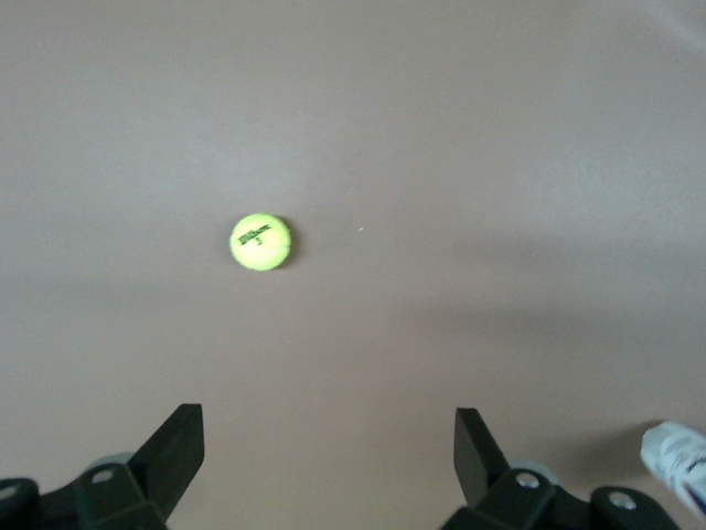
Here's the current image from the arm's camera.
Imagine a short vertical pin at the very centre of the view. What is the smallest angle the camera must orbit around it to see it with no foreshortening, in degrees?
around 82°
